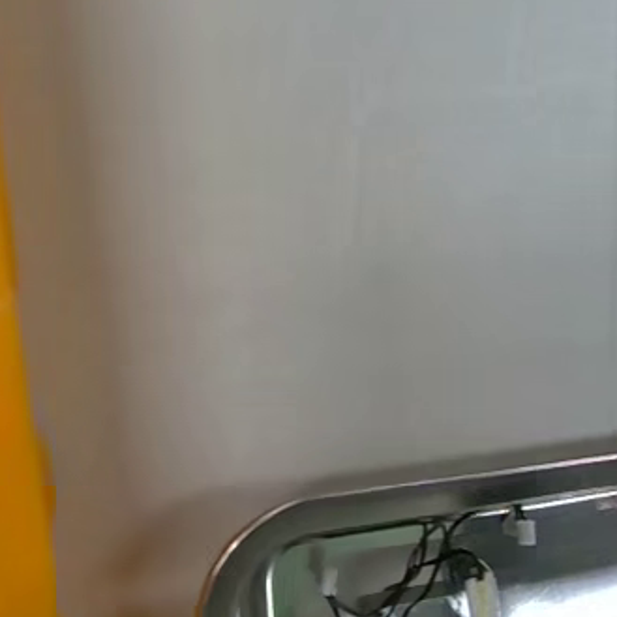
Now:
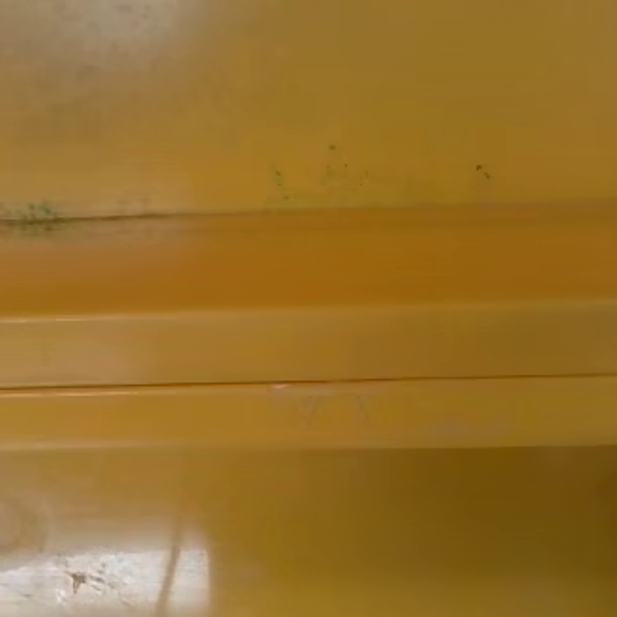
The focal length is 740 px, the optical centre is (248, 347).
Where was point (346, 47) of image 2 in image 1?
out of view
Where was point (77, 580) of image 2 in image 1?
out of view
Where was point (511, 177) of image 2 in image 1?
out of view
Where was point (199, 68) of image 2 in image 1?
out of view
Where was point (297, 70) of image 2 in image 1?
out of view
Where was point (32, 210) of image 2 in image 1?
out of view
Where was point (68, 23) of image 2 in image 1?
out of view
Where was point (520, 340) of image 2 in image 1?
out of view
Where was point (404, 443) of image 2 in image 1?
out of view
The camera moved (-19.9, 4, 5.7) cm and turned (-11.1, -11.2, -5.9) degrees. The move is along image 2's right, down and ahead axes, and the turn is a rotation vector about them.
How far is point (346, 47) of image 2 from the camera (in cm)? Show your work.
Match in image 1: out of view, so can't triangulate
Estimated depth ≈ 17.9 cm
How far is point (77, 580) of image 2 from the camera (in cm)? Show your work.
Match in image 1: out of view, so can't triangulate
Estimated depth ≈ 24.0 cm
